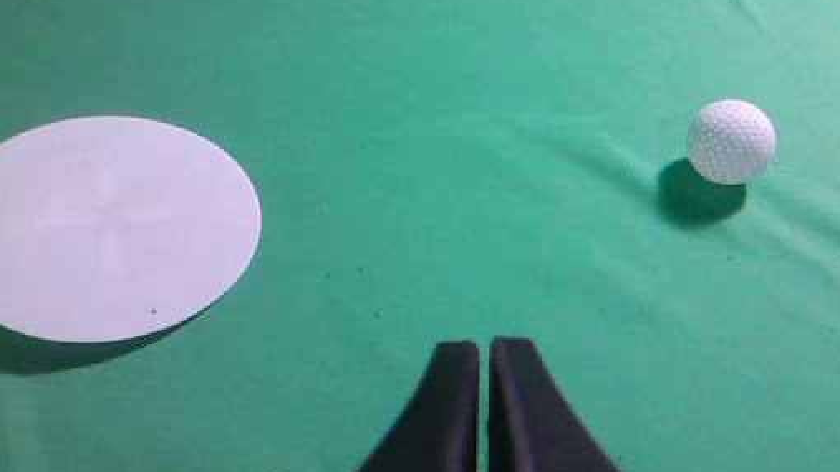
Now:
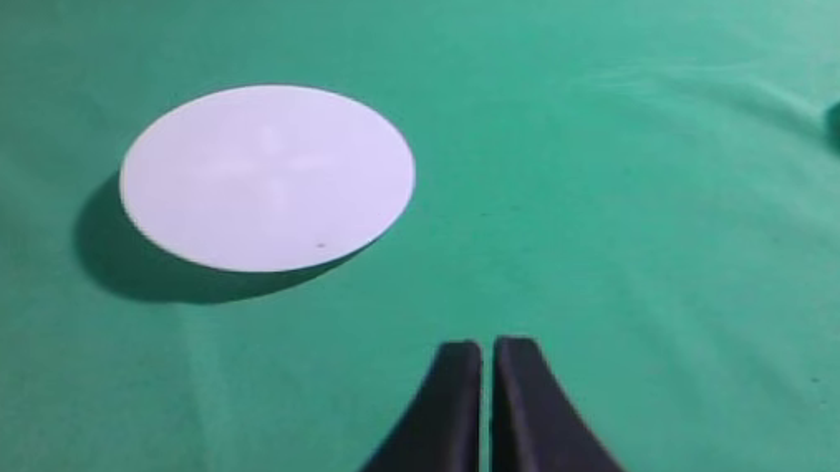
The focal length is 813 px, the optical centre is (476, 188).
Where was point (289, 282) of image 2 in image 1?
[117, 352]
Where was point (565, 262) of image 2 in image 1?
[405, 331]
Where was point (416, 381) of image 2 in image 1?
[247, 465]
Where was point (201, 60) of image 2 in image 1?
[33, 73]
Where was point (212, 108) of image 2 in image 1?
[42, 142]
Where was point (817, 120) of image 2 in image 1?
[651, 182]
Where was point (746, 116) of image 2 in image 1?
[588, 174]
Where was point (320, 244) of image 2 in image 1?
[153, 310]
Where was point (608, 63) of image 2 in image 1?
[464, 105]
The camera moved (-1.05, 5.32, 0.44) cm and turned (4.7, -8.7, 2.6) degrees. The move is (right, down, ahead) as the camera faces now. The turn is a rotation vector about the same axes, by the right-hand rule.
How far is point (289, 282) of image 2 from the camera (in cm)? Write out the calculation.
In image 1: (117, 352)
Lens distortion: small
Without the rotation = (117, 352) rotated by (-4.7, 8.7, -2.6) degrees = (260, 425)
Parallax in y = 425 - 282 = 143 px
Pixels from centre = 425 - 188 = 237 px
Depth = (focal length × move down - pixels from centre × move ahead) / parallax = (813 × 5.32 - 237 × 0.44) / 143 = (4325.16 - 104.28) / 143 = 4220.88 / 143 = 29.5 cm
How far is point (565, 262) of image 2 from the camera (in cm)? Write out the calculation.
In image 1: (405, 331)
Lens distortion: small
Without the rotation = (405, 331) rotated by (-4.7, 8.7, -2.6) degrees = (537, 401)
Parallax in y = 401 - 262 = 139 px
Pixels from centre = 401 - 188 = 213 px
Depth = (focal length × move down - pixels from centre × move ahead) / parallax = (813 × 5.32 - 213 × 0.44) / 139 = (4325.16 - 93.72) / 139 = 4231.44 / 139 = 30.4 cm
